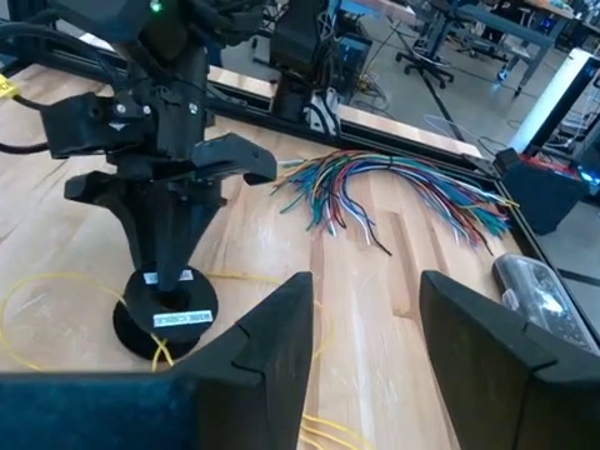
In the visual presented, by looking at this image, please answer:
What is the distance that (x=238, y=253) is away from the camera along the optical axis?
404 millimetres

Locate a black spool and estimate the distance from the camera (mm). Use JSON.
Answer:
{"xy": [165, 318], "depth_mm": 282}

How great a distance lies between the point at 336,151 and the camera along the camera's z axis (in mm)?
610

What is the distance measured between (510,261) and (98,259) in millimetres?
436

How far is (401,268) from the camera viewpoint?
1.480ft

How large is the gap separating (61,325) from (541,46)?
4.631 meters

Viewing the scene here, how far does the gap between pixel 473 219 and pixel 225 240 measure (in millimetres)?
357

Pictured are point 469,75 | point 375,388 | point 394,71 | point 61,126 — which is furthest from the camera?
point 469,75

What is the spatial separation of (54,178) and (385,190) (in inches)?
15.56

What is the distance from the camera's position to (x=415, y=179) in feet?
1.993

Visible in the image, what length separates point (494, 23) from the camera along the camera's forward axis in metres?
3.429

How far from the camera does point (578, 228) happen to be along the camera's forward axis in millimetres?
2355

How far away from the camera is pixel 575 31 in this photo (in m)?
3.457

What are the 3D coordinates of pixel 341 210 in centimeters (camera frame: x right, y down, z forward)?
(5.2, -1.8, 49.9)

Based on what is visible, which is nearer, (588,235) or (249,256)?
(249,256)

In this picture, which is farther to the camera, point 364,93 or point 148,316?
point 364,93

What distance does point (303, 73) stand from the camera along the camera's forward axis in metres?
0.560

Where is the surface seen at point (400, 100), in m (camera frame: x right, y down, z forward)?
(0.769, -0.948, 3.038)
